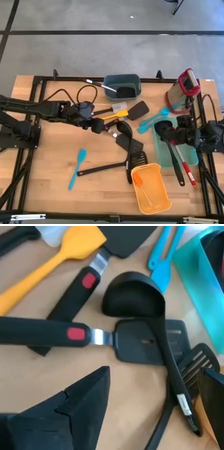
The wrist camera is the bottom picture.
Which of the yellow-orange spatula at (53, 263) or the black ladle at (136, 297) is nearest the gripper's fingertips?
The black ladle is the closer one.
